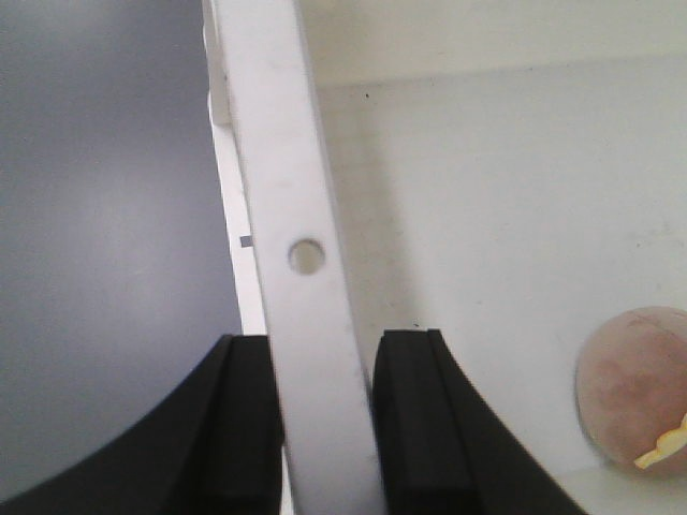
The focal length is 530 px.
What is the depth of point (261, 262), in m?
0.090
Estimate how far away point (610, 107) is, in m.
0.359
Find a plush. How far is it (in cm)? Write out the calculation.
Position in the image: (632, 387)
Edge pixels: (630, 310), (630, 473)
Size in the image = 473 - 310 = 163 px
True size ≈ 8.4 cm
Distance from the camera = focal length * true size / size in the image = 530 * 8.4 / 163 = 27.3 cm
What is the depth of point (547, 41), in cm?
33.7
